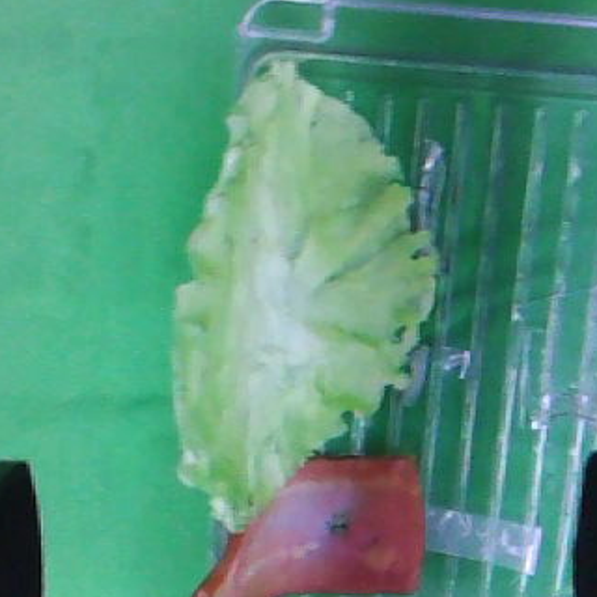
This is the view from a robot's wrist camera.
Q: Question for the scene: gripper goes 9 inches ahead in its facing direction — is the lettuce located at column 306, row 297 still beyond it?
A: nope
